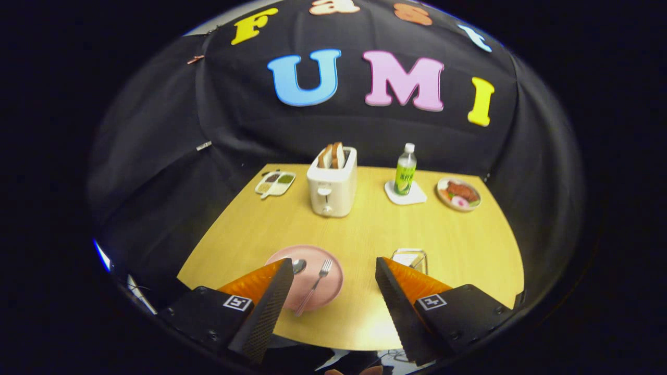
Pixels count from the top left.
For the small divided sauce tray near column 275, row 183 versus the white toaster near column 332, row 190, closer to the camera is the white toaster.
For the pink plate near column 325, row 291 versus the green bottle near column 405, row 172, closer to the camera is the pink plate.
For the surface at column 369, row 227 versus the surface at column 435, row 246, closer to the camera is the surface at column 435, row 246.
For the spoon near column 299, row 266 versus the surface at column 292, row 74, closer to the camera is the spoon near column 299, row 266.
